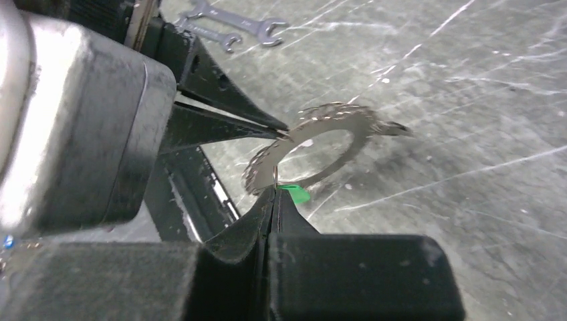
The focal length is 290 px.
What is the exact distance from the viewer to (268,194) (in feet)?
0.426

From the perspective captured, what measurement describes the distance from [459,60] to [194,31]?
421 mm

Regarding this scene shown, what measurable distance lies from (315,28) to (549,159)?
0.322 metres

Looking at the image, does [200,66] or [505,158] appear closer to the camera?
[200,66]

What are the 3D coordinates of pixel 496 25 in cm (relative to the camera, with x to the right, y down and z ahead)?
(24.3, -15.6, 33.5)

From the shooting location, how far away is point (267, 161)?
23.9 cm

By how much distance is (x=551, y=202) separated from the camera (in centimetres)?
27.4

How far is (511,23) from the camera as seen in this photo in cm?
33.0

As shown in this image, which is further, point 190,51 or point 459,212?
point 459,212

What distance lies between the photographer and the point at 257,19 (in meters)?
0.467

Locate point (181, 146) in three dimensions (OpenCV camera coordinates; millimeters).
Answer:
(-50, -6, 135)

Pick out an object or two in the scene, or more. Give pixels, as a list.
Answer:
- keyring [321, 144]
- small green-tagged key [294, 194]

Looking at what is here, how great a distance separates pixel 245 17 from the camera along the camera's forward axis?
476mm

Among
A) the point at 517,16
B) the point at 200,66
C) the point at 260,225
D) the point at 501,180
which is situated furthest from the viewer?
the point at 517,16

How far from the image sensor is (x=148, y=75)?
6.4 cm

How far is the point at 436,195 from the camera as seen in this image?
31.0cm

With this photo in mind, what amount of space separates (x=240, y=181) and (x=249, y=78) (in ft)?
0.523

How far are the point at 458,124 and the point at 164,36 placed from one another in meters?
0.318
